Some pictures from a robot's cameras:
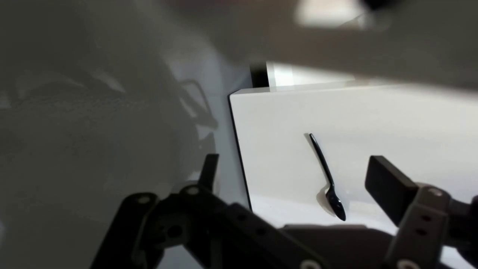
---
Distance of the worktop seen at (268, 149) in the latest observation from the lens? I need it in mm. 422
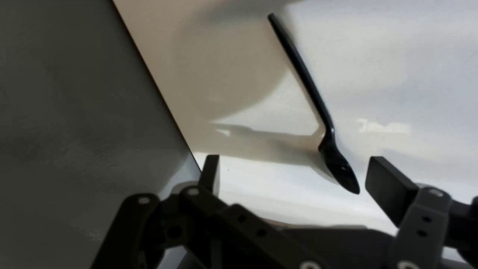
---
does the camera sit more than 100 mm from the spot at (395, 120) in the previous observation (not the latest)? Yes.
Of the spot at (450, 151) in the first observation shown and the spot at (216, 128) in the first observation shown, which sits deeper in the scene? spot at (216, 128) in the first observation shown
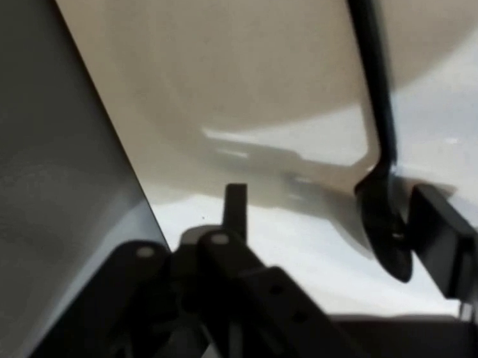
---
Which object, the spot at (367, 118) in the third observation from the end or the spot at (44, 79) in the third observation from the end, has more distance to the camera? spot at (367, 118) in the third observation from the end
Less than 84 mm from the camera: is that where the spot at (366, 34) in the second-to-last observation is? No.
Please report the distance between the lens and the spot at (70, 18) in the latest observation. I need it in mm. 202
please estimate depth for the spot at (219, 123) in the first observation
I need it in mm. 409
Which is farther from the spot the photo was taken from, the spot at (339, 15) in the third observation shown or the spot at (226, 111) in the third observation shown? spot at (226, 111) in the third observation shown
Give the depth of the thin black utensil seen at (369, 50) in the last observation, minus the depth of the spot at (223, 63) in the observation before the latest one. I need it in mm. -52
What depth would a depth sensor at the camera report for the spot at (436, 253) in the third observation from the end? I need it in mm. 74
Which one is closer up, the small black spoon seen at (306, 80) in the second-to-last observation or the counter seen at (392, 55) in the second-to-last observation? counter
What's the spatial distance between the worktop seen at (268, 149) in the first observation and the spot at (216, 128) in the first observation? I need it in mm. 87
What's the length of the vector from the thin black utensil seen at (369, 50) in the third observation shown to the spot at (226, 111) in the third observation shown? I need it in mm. 68
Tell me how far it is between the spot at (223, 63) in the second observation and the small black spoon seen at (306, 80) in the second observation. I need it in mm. 61
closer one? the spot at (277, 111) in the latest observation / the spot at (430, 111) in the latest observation spot at (430, 111) in the latest observation
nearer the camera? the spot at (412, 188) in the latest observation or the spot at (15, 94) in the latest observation spot at (412, 188) in the latest observation
